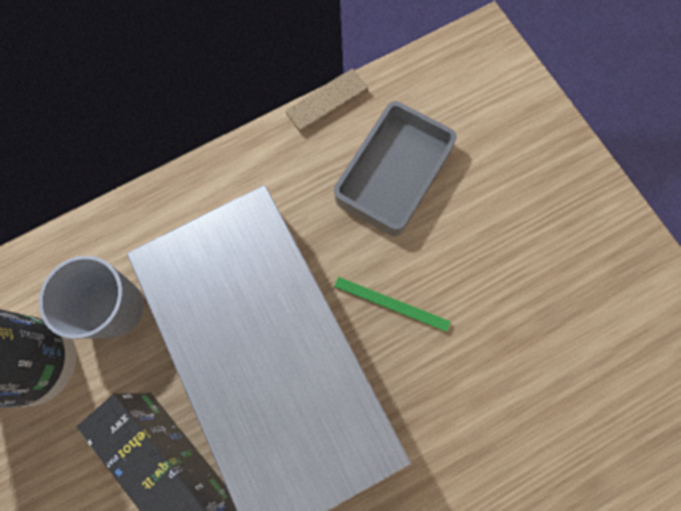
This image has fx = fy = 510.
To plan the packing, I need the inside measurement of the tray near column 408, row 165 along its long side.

0.086 m

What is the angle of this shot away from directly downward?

15°

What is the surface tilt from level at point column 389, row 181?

0°

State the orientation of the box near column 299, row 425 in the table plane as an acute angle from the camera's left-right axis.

62°

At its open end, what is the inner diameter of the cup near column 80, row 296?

0.051 m

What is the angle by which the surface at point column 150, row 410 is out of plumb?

0°

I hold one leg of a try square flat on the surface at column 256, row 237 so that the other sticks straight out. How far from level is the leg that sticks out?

90°

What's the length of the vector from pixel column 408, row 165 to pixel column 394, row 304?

0.112 m

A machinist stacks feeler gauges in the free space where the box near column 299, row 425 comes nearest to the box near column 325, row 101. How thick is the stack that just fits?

0.067 m

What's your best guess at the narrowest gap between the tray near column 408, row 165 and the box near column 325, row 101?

0.027 m

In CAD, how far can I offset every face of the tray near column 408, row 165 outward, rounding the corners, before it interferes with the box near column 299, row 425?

0.044 m

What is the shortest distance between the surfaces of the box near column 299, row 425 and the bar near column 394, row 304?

0.012 m

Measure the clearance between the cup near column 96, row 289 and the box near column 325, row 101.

0.175 m

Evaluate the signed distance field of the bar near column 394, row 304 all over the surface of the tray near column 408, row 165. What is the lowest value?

0.046 m

